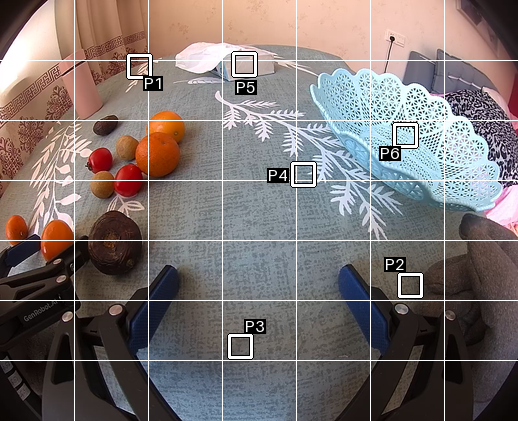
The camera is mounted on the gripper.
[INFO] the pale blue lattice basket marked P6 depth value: 17.9 centimetres.
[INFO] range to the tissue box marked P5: 26.0 centimetres.
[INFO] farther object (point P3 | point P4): Point P4.
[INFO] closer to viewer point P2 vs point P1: Point P2.
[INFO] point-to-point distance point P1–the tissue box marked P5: 36.6 centimetres.
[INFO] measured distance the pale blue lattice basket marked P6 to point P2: 18.0 centimetres.
